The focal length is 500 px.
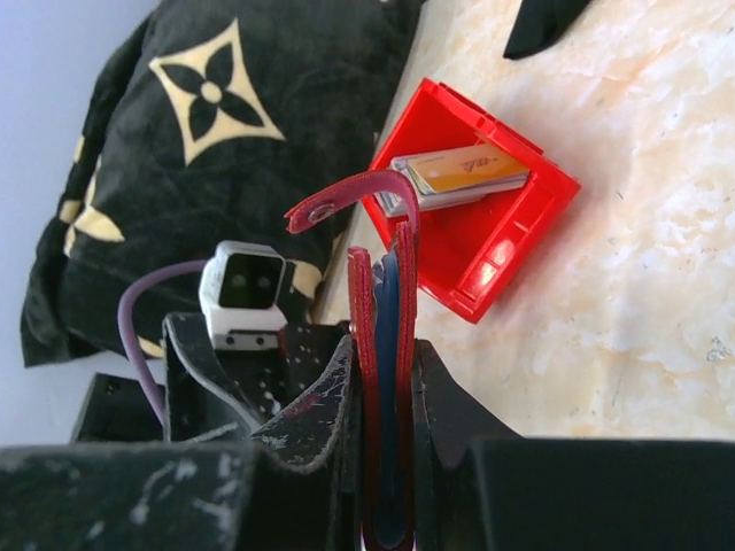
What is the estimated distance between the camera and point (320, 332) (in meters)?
0.352

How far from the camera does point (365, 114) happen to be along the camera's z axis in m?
0.629

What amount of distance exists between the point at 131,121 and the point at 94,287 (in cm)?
19.6

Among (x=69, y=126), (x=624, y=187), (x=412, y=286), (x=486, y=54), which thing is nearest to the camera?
(x=412, y=286)

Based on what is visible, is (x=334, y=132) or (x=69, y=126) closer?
(x=334, y=132)

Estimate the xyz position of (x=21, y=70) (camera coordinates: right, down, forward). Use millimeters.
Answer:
(-441, -262, 670)

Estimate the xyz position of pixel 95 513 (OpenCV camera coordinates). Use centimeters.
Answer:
(-1.7, 1.5, 3.2)

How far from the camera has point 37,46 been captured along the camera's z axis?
2.224 feet

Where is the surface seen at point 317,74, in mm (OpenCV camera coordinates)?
(-57, -234, 583)

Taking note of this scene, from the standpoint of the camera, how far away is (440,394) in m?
0.098

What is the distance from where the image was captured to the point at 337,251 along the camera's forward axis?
66.3 cm

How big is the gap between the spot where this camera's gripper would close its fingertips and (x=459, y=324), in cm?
26.6

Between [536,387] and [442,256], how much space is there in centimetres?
13.3

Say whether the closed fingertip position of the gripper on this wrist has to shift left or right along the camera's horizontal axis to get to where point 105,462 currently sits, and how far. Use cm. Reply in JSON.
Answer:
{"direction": "left", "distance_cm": 2.6}

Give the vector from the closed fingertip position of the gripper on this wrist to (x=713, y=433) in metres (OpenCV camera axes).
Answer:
(0.155, 0.053, 0.071)

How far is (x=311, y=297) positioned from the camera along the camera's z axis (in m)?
0.629

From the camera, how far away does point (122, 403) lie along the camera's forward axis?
336 millimetres

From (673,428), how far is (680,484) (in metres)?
0.253

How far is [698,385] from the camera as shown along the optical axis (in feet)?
0.759

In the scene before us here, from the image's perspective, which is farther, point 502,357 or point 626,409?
point 502,357

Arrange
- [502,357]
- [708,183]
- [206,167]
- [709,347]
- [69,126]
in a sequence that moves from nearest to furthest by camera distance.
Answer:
[709,347] < [708,183] < [502,357] < [206,167] < [69,126]

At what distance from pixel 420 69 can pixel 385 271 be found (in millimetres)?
569

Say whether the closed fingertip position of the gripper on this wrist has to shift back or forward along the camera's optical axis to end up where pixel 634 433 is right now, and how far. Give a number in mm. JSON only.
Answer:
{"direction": "forward", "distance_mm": 103}

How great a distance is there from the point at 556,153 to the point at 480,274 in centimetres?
11.7

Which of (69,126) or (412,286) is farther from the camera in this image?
(69,126)

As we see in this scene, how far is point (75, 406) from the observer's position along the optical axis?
70.4 cm

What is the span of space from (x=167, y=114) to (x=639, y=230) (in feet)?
1.627
